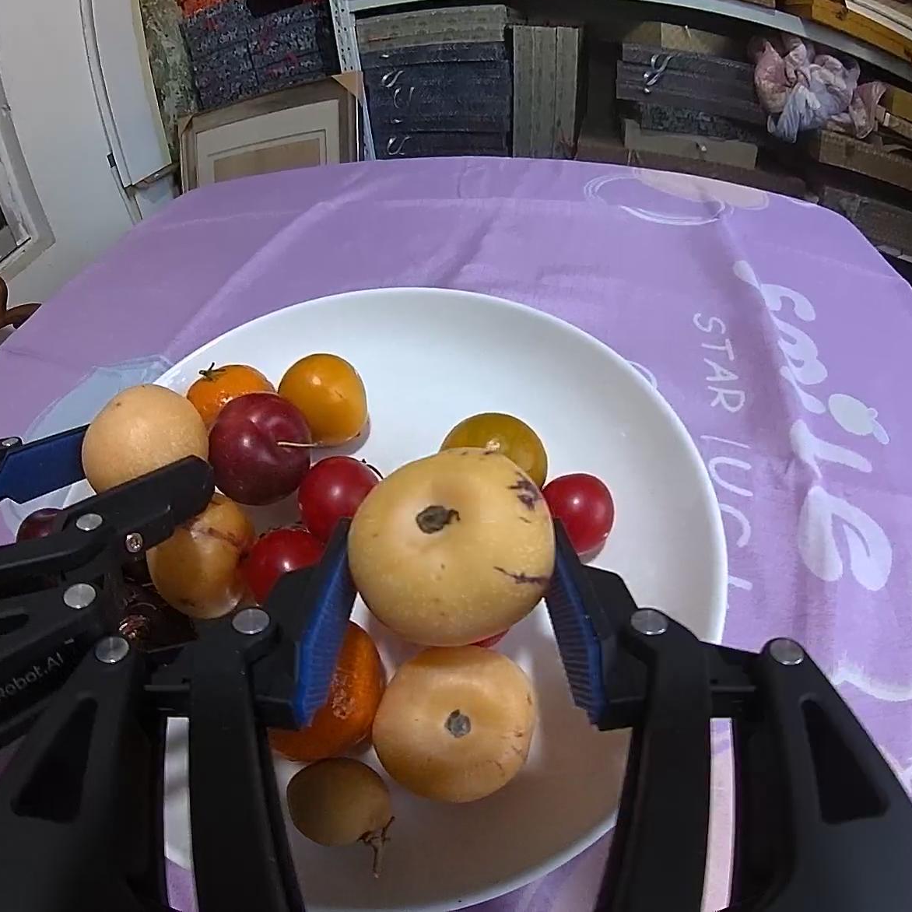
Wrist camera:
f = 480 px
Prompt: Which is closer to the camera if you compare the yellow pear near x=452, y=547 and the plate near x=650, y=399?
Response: The yellow pear.

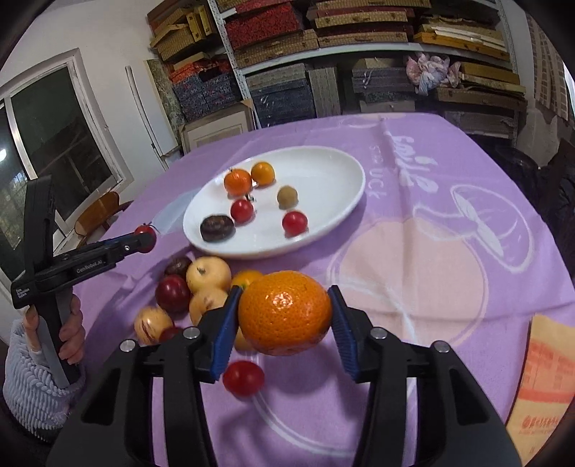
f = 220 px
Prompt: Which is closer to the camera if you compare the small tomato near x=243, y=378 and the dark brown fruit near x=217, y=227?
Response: The small tomato.

